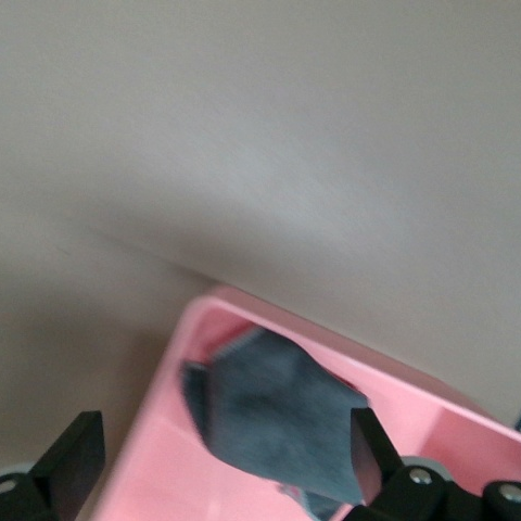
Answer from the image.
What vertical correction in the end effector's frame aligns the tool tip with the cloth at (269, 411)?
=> down 72 mm
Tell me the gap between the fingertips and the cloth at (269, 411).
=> 166 mm
